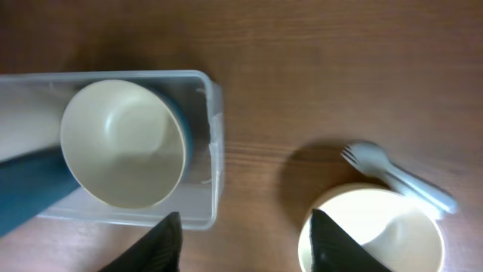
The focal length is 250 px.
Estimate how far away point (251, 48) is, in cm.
34.1
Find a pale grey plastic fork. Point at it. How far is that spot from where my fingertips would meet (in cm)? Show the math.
Where the fingertips would meet: at (238, 225), depth ≈ 9.5 cm
Pale grey plastic fork: at (400, 181), depth ≈ 34.0 cm
Ahead = object depth - fingertip depth = 34.0 - 9.5 = 24.5 cm
Right of the fingertips ≈ 22.6 cm
Down from the fingertips ≈ 3.0 cm
Total distance = sqrt(ahead^2 + right^2 + down^2) = sqrt(24.5^2 + 22.6^2 + 3.0^2) = 33.5 cm
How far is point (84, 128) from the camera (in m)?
0.328
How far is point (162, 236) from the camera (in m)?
0.075
